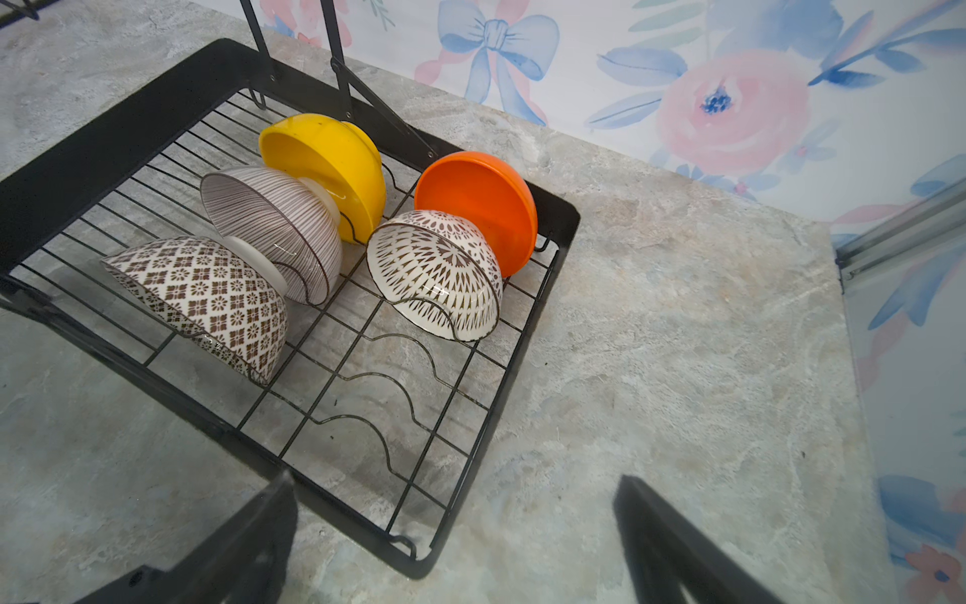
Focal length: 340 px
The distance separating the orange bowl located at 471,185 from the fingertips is 9.1 inches.
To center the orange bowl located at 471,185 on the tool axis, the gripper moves 0.6 inches to the right and 1.7 inches up.
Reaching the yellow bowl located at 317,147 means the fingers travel 3.8 inches to the left, 2.8 inches up and 8.0 inches forward.
